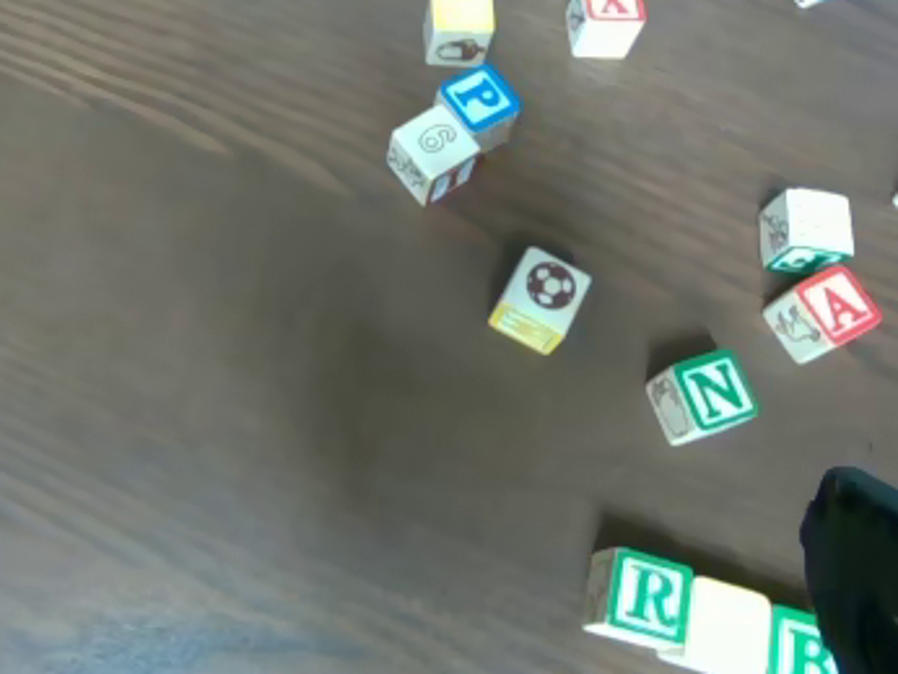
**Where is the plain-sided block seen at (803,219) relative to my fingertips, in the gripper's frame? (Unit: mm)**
right by 190, down by 95 and forward by 274

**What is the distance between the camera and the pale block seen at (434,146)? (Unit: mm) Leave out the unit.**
381

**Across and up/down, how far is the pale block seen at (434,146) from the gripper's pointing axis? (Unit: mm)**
right by 22 and down by 65

